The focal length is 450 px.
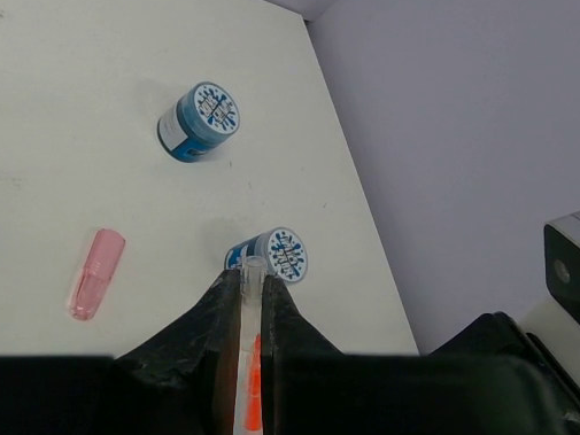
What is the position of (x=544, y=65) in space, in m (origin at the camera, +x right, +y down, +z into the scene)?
(0.350, -0.208, 0.638)

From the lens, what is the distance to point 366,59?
0.805m

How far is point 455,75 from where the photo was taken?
714 mm

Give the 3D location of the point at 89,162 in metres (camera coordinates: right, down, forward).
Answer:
(-0.193, -0.053, 0.425)

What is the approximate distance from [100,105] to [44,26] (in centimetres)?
9.1

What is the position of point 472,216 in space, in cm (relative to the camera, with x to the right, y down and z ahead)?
(28.4, -0.1, 71.5)

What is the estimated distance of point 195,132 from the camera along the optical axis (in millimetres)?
468

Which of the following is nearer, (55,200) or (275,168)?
(55,200)

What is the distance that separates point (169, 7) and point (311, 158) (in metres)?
0.287

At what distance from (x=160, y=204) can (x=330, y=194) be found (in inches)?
12.14

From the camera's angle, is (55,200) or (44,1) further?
(44,1)

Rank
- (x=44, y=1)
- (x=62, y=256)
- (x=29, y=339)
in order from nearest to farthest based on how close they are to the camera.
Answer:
(x=29, y=339) → (x=62, y=256) → (x=44, y=1)

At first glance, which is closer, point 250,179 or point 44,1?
point 44,1

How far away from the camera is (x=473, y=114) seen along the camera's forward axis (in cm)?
70.2

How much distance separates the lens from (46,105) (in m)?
0.414

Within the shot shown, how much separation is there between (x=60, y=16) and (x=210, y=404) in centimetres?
51.2

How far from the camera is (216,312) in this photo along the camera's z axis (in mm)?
104

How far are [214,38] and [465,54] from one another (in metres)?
0.379

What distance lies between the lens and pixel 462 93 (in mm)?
710

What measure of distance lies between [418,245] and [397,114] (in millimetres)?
225

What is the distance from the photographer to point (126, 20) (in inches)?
20.64

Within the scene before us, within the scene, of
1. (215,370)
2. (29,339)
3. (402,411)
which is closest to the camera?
(402,411)

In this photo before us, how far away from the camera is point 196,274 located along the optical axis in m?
0.472
